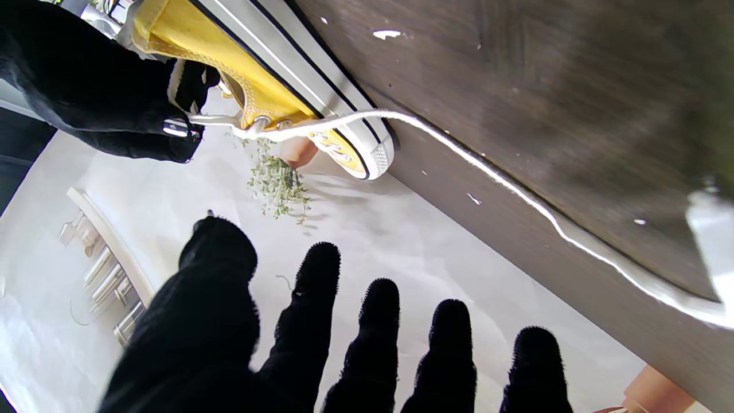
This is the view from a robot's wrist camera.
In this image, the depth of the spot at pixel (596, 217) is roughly 142 millimeters.
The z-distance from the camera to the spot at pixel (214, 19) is 150 millimeters.
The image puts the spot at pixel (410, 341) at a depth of 533 millimeters.
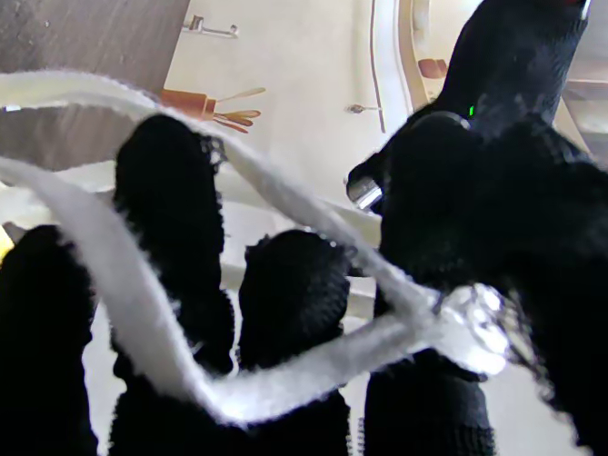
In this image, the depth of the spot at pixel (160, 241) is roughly 79 millimeters.
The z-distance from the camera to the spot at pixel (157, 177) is 81 millimeters.
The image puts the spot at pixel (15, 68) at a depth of 292 millimeters.
